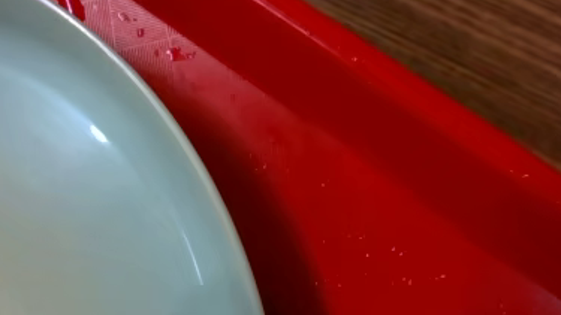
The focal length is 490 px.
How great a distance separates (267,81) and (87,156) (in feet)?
0.14

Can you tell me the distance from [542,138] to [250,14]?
61 millimetres

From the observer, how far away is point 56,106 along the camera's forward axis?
10.1 centimetres

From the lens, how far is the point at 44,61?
0.327ft

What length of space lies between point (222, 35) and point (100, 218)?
0.05 meters

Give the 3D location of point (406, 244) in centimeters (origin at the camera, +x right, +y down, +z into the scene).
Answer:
(2.4, 1.7, 9.7)

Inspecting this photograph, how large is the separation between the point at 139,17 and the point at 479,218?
0.263 feet

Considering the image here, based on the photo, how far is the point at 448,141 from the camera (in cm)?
9.7

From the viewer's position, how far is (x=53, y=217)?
0.10 m

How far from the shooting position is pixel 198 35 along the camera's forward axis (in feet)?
0.33

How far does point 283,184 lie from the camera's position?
0.10 m

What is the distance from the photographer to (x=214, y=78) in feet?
0.33

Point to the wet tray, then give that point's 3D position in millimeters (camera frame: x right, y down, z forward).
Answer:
(386,218), at (20, 12, 98)

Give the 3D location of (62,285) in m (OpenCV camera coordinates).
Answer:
(-0.048, 0.029, 0.102)

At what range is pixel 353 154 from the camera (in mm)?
99
